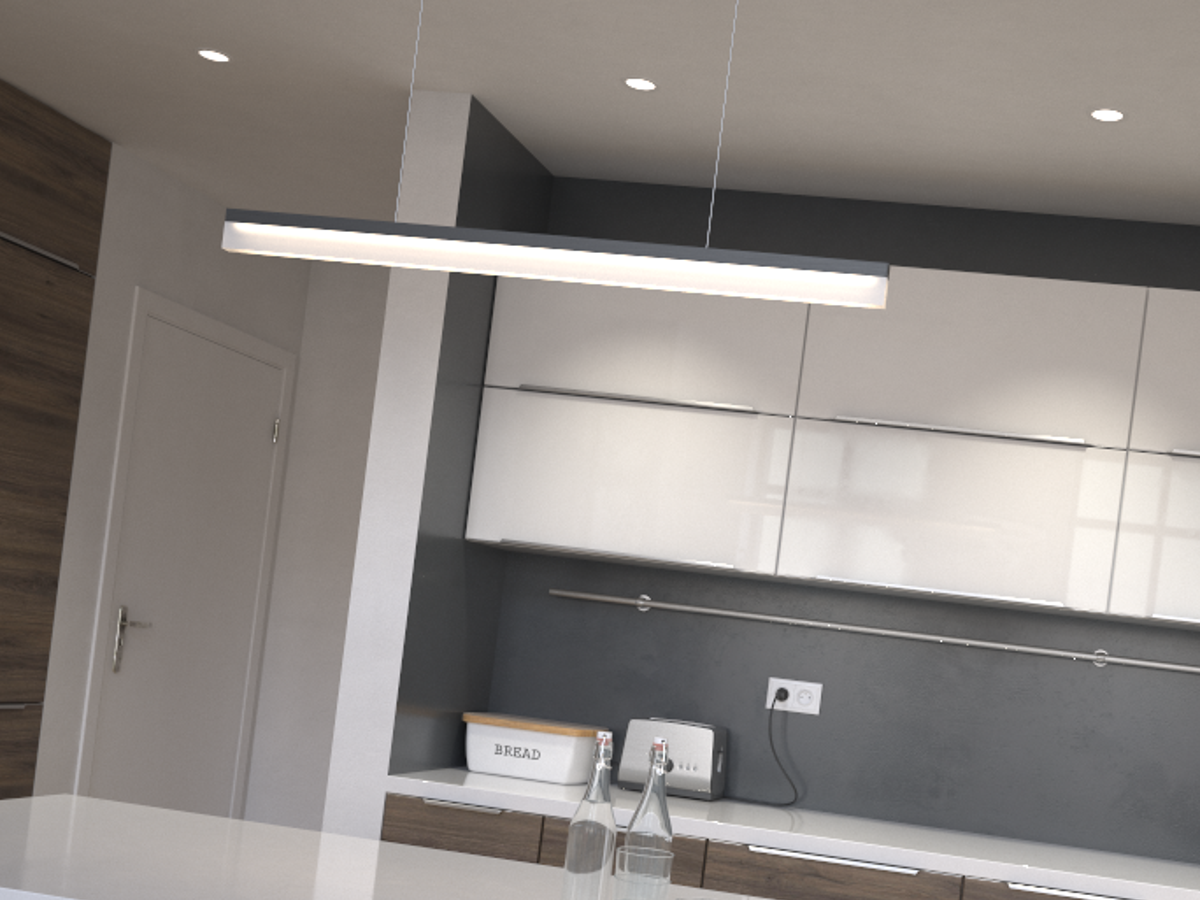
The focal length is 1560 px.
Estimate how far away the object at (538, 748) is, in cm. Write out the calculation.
Edges: (465, 741), (593, 757)
True span ≈ 34.6 cm
Apparent span = sqrt((593 - 465)^2 + (757 - 741)^2) = 129 px
Depth = focal length * true span / apparent span = 1560 * 34.6 / 129 = 418.4 cm
